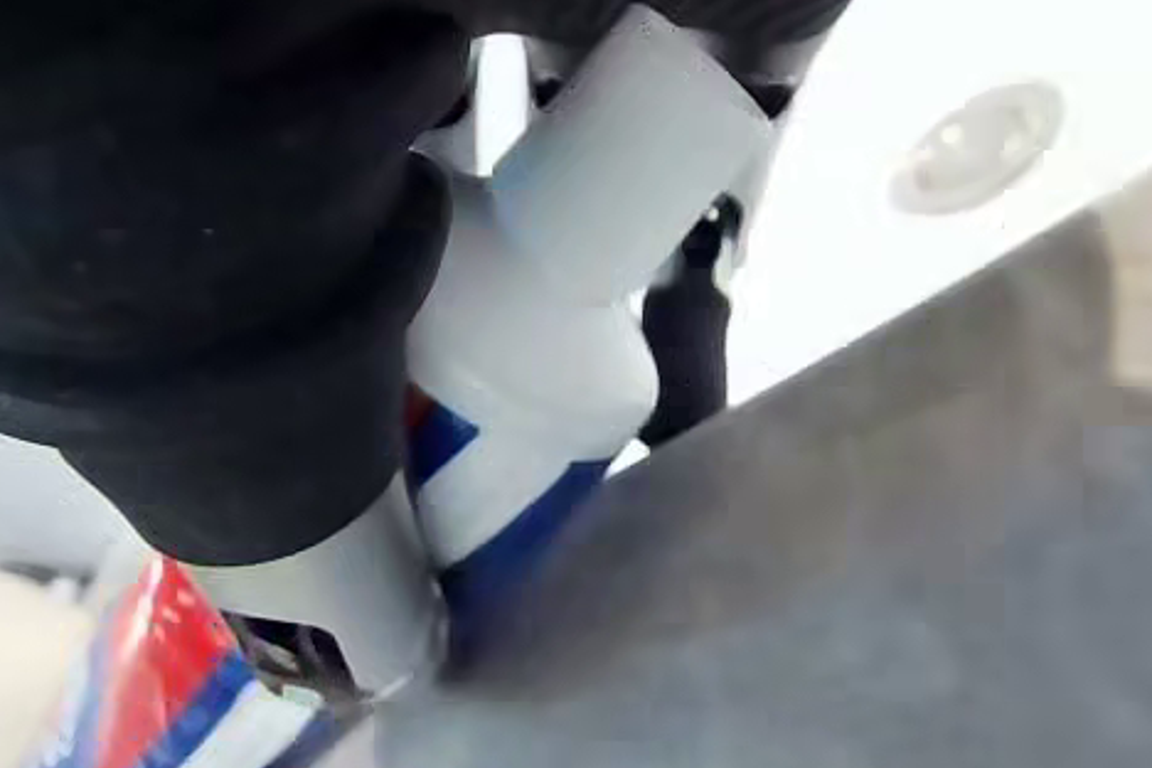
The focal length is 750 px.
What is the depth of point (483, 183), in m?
0.084
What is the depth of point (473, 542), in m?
0.098
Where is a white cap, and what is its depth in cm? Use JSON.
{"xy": [648, 131], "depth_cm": 7.8}
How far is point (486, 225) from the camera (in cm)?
8.2
